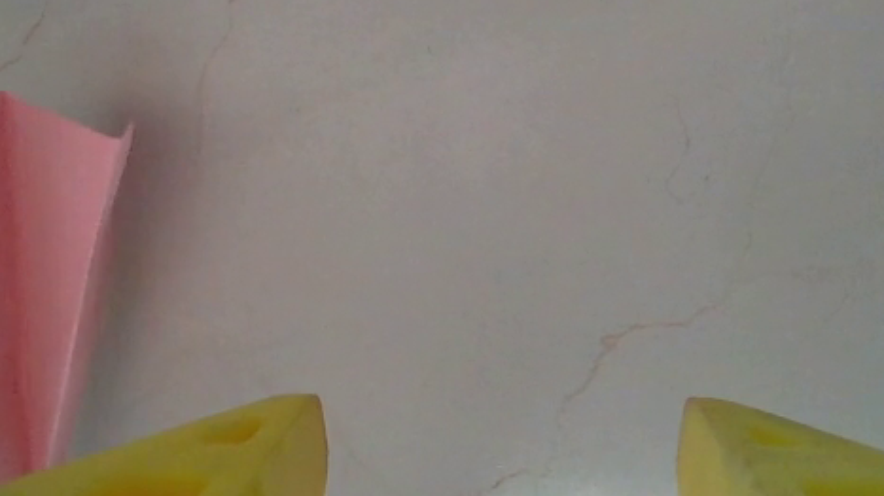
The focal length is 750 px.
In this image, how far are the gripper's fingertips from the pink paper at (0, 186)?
Roughly 272 millimetres.

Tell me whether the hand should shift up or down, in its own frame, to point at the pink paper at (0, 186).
Down.

